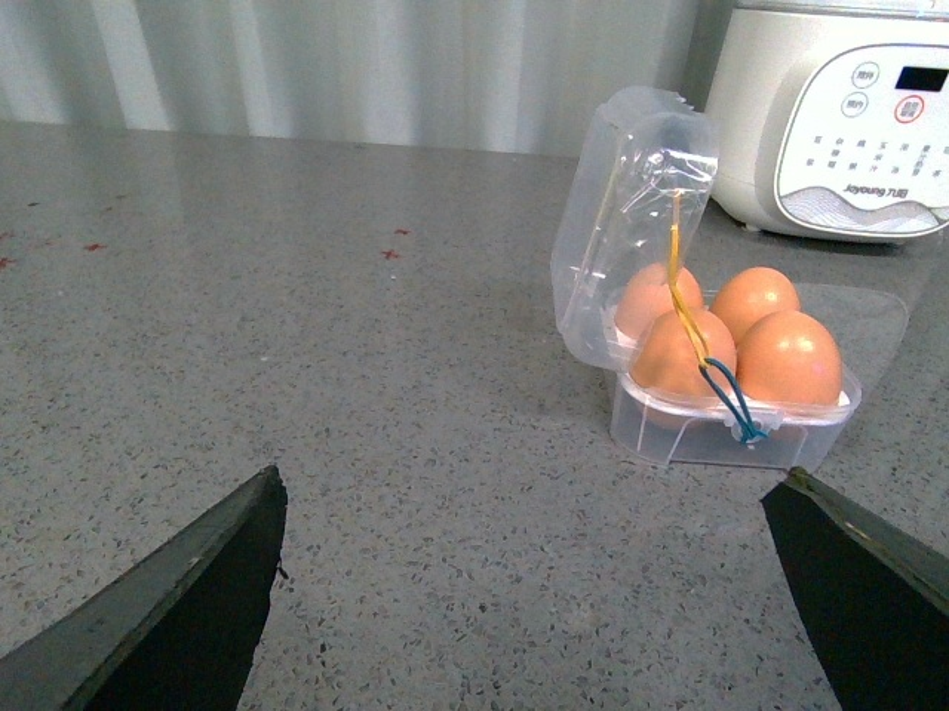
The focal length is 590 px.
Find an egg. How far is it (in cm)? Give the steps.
Pixel: (789, 356)
Edges: (789, 311), (789, 402)
Span in pixels = 402 − 311 = 91 px
Physical span ≈ 4.0 cm
Distance = focal length × physical span ÷ span in pixels = 590 × 4.0 ÷ 91 = 25.9 cm
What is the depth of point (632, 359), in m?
0.26
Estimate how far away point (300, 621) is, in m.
0.19
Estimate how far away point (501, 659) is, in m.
0.18
